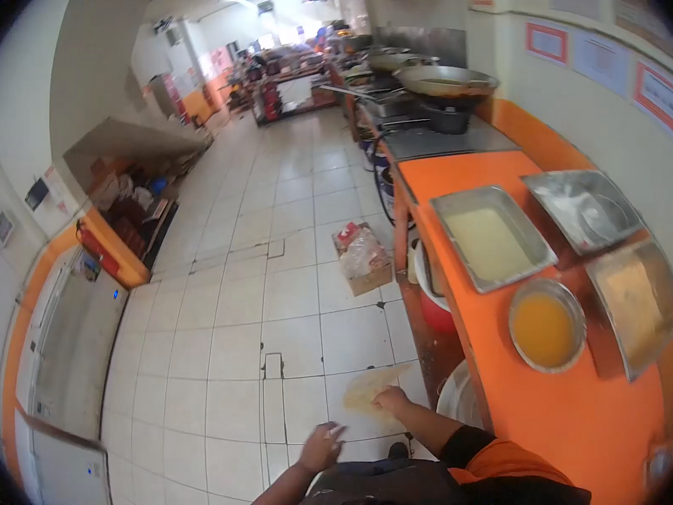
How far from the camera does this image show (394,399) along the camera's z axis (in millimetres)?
470

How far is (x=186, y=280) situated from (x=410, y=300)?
182.5 cm

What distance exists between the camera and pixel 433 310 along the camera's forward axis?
1283mm

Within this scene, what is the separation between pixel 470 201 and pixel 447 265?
20.4cm

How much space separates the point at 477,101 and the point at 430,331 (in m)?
1.292

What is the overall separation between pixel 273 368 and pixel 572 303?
4.738 ft

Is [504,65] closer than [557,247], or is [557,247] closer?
[557,247]

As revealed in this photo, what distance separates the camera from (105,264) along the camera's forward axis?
1.578 m

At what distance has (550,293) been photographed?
1.430ft

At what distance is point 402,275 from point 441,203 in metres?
0.910

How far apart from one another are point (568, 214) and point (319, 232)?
1.688 metres

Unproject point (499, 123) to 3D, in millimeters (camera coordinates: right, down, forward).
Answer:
(881, -696, 1064)

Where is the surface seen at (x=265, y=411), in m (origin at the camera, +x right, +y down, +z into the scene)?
(-0.396, 0.891, 1.213)

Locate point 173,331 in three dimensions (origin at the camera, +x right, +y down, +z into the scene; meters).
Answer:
(-1.260, 0.608, 1.642)

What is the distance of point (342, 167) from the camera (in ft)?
8.449

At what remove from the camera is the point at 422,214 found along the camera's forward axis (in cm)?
80.4

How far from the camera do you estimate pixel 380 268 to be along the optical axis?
1.504 meters

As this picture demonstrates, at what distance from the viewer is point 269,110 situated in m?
3.571

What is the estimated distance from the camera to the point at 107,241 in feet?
5.373

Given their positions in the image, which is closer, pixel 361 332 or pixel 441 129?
pixel 441 129
